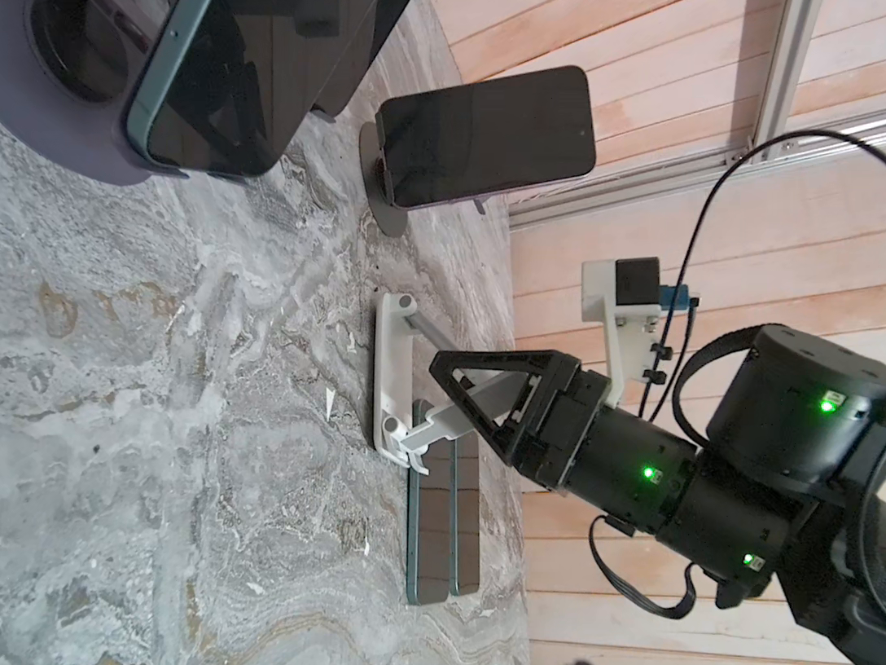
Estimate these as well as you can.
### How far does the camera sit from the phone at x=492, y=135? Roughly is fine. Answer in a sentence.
The phone at x=492, y=135 sits about 15 in away.

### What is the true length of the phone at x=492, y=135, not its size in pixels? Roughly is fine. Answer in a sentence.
I'd guess 6 in.

